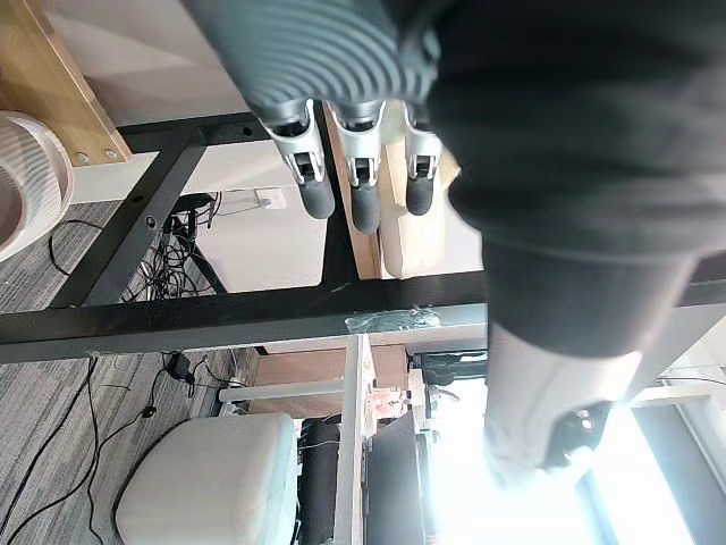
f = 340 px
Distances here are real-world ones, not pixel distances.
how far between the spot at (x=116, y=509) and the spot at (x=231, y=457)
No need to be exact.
12 in.
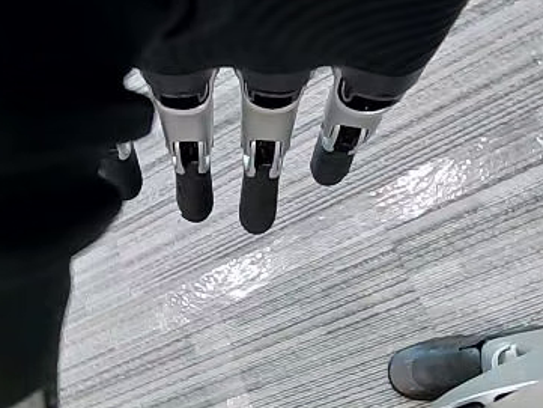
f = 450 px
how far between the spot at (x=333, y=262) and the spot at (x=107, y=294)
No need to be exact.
14 in.
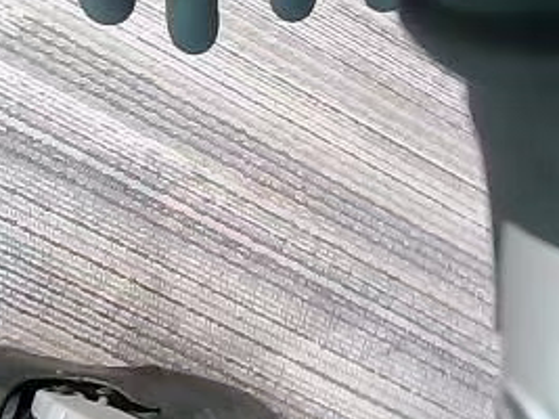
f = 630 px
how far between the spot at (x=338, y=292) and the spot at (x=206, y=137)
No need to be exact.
5 in.
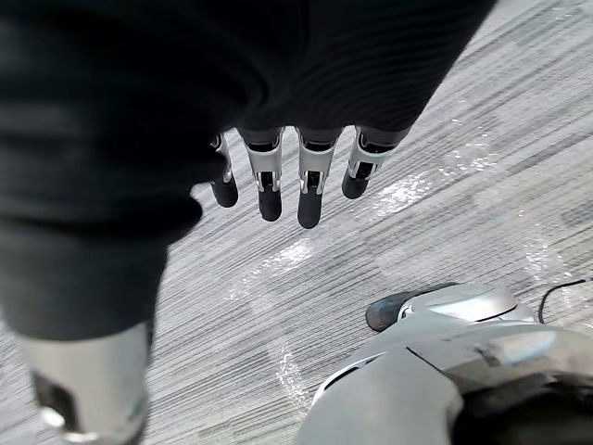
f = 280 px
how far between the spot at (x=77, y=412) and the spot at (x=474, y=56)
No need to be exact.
29 in.
